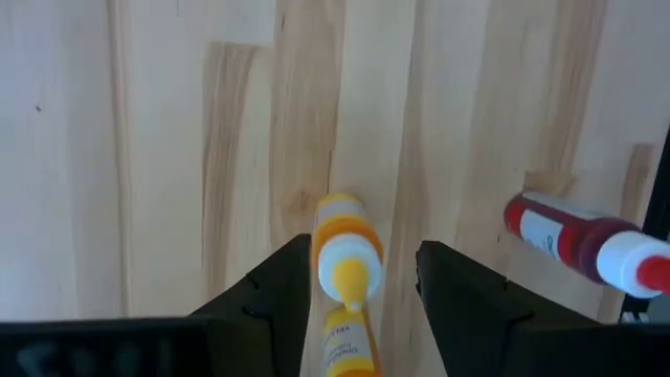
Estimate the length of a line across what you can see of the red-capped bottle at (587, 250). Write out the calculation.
True span ≈ 3.2 cm
Opposite edges: (580, 271), (600, 213)
Span in the image = sqrt((600 - 580)^2 + (271 - 213)^2) = 61 px
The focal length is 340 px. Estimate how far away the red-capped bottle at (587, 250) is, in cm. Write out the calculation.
Depth = focal length * true span / span in the image = 340 * 3.2 / 61 = 17.8 cm
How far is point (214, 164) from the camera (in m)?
0.225
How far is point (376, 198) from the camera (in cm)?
23.5
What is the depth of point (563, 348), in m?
0.049
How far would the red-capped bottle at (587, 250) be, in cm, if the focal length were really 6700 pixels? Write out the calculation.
Depth = focal length * true span / span in the image = 6700 * 3.2 / 61 = 351.5 cm
